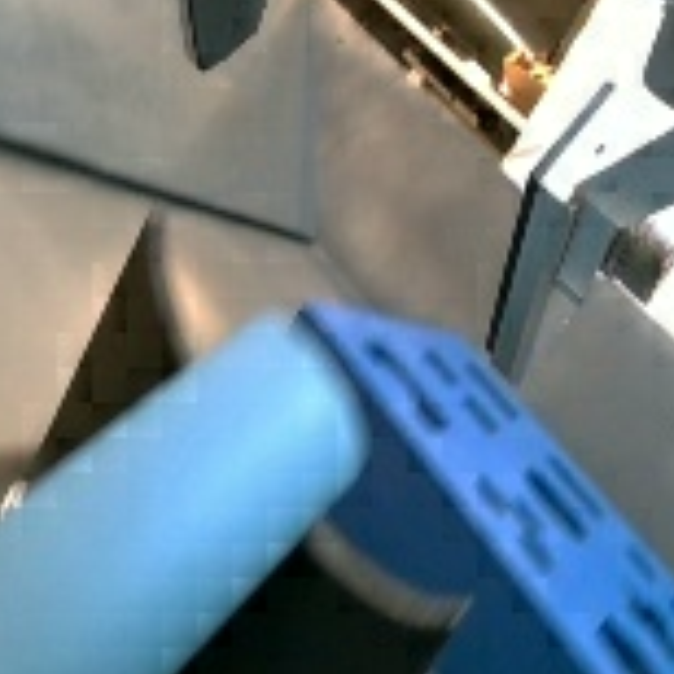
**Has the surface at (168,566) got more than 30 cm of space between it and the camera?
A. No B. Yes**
A

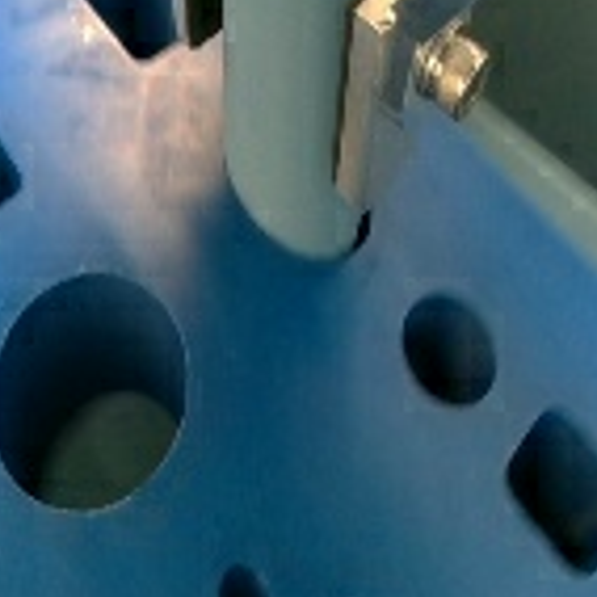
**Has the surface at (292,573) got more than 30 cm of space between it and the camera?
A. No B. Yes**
A

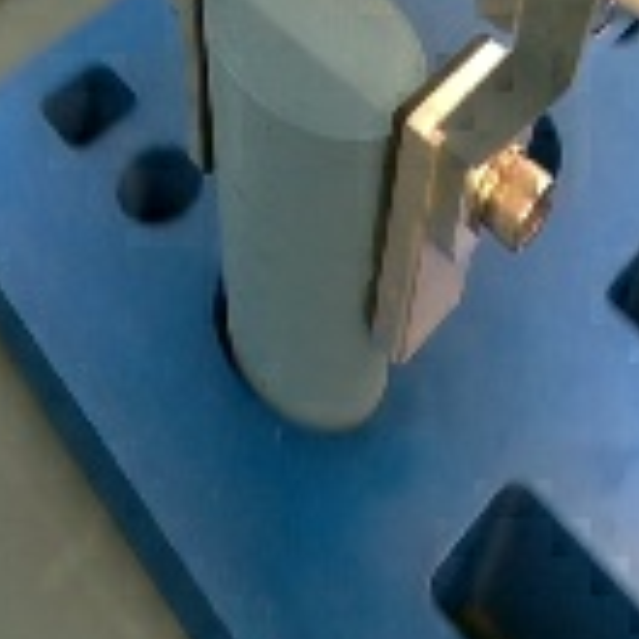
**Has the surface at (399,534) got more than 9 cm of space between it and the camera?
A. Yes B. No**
A

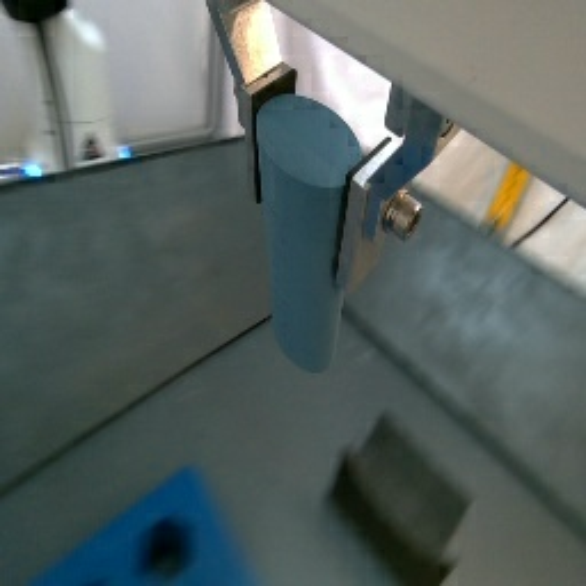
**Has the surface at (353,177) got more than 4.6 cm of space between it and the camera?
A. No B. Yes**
B

